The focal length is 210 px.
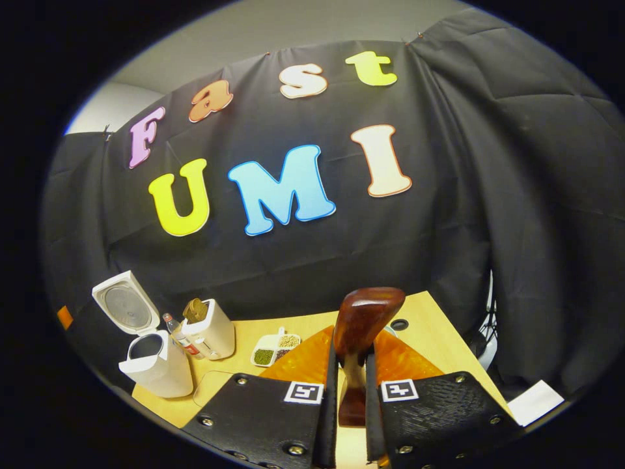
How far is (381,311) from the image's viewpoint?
7.6 centimetres

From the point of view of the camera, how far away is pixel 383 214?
70.5 centimetres

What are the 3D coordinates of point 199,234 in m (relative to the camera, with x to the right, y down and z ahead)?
(-0.452, -0.001, 0.748)

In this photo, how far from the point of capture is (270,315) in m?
0.820

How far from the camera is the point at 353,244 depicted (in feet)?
2.419

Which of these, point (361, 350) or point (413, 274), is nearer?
point (361, 350)

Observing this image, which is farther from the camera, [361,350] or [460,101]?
[460,101]

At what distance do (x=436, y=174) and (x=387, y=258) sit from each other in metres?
0.405

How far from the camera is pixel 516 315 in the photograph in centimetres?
38.4

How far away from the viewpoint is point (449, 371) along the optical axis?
0.954 ft

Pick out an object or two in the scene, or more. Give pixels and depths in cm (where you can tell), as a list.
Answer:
- dark reddish wooden spoon [366,312]: 7.9 cm
- white sheet [533,402]

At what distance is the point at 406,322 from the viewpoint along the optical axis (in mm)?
515

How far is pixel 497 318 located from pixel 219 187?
117.7 centimetres

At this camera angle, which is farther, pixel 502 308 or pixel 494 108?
pixel 502 308

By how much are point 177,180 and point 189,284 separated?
49.7 centimetres

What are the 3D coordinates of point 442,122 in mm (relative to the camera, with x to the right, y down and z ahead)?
(477, -506, 589)

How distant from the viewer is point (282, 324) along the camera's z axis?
0.685m

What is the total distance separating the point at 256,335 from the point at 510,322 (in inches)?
35.47
